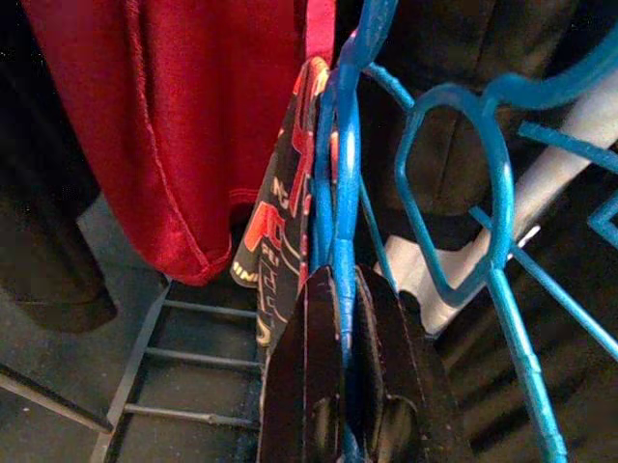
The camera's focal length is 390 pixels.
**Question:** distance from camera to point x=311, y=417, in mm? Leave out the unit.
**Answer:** 62

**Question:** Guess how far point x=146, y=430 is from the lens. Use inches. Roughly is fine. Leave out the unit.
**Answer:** 33

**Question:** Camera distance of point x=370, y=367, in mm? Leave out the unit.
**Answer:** 72

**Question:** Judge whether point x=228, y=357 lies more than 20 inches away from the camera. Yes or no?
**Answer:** Yes.

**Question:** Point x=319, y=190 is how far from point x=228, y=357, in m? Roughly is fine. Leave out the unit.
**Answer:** 0.89

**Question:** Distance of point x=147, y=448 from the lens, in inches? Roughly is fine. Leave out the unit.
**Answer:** 32

